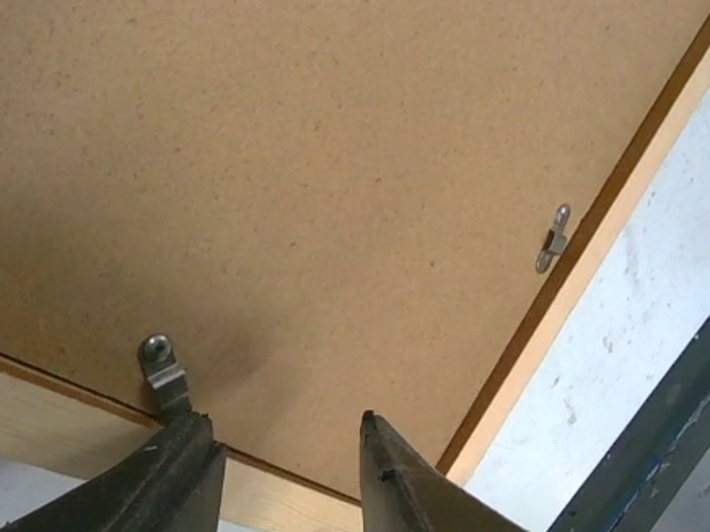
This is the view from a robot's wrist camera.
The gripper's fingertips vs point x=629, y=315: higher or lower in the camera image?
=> lower
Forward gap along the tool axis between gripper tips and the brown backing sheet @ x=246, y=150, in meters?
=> 0.040
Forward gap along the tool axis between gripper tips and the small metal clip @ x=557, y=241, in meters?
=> 0.089
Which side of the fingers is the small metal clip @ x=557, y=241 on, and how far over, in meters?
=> right 0.084
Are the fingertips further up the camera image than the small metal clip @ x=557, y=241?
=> no
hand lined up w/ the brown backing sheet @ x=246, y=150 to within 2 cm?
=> no
